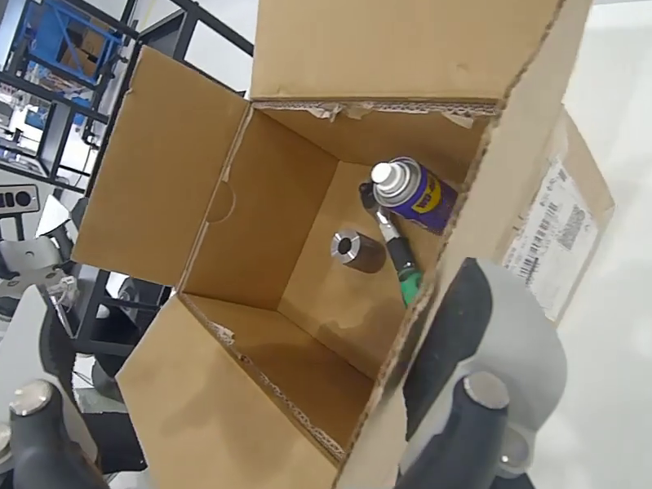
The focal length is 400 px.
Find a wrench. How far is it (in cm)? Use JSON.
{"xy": [356, 250], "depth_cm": 39.2}
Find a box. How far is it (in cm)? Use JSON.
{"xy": [408, 16], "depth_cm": 26.5}
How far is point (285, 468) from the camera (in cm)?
24.9
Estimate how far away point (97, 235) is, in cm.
40.8
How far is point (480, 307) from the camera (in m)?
0.085
